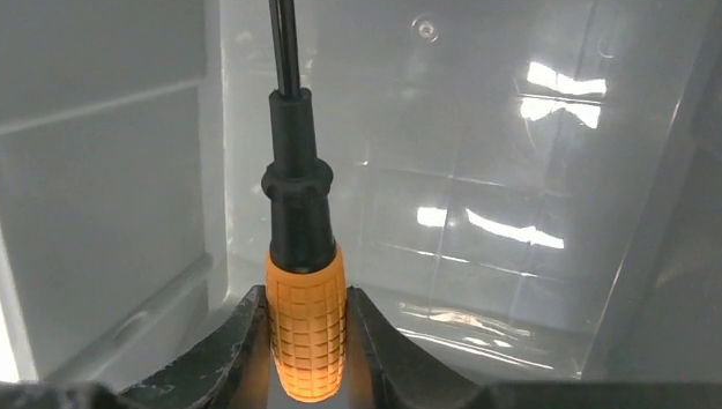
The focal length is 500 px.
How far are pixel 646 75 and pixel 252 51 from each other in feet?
0.687

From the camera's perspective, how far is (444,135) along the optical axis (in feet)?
0.951

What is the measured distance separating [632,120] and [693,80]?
0.095ft

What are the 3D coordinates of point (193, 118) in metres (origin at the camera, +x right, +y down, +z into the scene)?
(-0.102, -0.052, 0.297)

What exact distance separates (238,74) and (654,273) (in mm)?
258

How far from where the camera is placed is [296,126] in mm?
109

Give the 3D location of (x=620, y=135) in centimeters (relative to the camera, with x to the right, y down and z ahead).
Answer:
(13.1, -3.4, 26.7)

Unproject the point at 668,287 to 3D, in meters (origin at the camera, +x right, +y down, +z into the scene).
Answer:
(0.146, 0.040, 0.248)

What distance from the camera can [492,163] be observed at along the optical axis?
0.946 ft

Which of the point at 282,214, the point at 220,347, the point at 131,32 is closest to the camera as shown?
the point at 220,347

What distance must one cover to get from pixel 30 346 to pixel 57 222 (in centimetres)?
5.6

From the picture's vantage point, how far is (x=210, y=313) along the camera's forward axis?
36.0 cm

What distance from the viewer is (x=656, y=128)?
0.262m

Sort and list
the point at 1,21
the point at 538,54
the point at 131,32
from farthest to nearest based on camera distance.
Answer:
the point at 538,54, the point at 131,32, the point at 1,21

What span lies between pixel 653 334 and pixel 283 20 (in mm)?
244

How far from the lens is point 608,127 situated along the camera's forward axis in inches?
10.51

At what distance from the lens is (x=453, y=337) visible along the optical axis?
0.333 metres

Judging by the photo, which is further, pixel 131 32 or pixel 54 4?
pixel 131 32

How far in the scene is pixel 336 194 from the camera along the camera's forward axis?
0.320m

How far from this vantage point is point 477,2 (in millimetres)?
264

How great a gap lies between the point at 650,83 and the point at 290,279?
21.9 centimetres

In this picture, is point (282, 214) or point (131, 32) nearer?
point (282, 214)

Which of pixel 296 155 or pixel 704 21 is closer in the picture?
pixel 296 155
